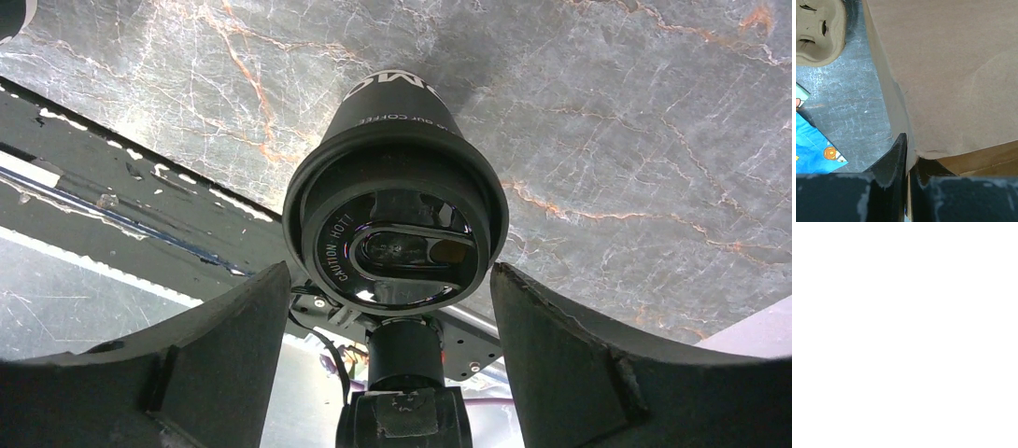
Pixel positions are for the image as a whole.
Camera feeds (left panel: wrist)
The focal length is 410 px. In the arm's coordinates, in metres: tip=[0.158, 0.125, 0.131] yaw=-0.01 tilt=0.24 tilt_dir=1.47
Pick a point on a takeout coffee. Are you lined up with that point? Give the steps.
Takeout coffee: at (397, 233)
Where the gripper would land: (389, 256)
Error right in the picture ≈ 0.003 m
Error up in the picture ≈ 0.012 m
Picture right, in the arm's axes = (cos(yaw), sin(yaw)) = (cos(-0.01), sin(-0.01)) = (1.000, -0.010)
Picture up, in the arm's axes = (-sin(yaw), cos(yaw)) = (0.010, 1.000)
Move = error right * picture right + error up * picture up = 0.003 * (1.000, -0.010) + 0.012 * (0.010, 1.000) = (0.003, 0.012) m
New position = tip + move = (0.158, 0.125) + (0.003, 0.012) = (0.161, 0.137) m
Length of the move = sqrt(0.003^2 + 0.012^2) = 0.012 m
Lined up (within 0.02 m)? 0.012 < 0.02, so yes
